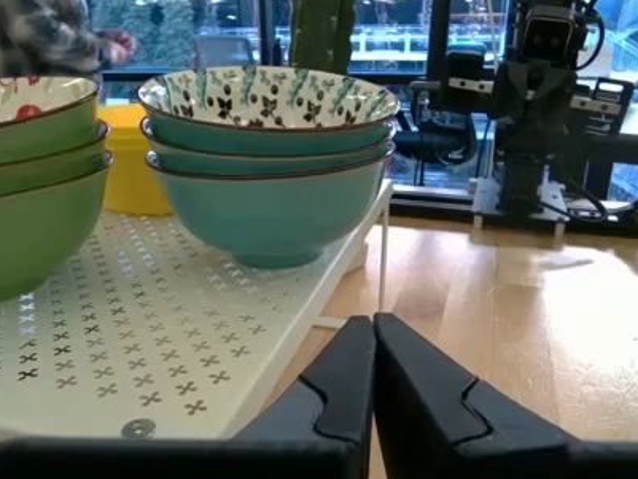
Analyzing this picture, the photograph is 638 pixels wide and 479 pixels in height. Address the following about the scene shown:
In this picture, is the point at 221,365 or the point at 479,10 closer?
the point at 221,365

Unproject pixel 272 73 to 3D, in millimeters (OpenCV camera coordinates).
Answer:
(-26, -94, 295)

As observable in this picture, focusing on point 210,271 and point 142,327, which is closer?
point 142,327

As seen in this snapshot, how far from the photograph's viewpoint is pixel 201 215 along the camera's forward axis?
0.223 metres

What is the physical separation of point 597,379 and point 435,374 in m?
0.379

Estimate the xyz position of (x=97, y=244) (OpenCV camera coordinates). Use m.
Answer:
(-0.124, 0.003, 0.289)

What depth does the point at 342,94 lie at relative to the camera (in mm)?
283

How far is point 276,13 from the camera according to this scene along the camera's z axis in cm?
334.6

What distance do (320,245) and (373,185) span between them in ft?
0.120

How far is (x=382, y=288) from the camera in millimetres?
518

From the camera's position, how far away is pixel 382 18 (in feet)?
10.787

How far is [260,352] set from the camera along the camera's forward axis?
0.184 metres

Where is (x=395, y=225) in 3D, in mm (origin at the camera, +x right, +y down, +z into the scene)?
(110, -20, 748)

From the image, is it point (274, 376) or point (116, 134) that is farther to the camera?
point (116, 134)

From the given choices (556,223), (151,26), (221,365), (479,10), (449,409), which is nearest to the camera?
(449,409)

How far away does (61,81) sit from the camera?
26.2 cm

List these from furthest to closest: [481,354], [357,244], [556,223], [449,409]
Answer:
[556,223]
[481,354]
[357,244]
[449,409]

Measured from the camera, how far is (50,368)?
6.98 inches

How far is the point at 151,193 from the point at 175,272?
100 mm

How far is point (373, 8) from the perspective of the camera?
10.793ft

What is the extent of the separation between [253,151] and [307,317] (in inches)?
2.76

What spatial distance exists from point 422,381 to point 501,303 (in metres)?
0.473

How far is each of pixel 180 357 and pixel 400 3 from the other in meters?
3.446
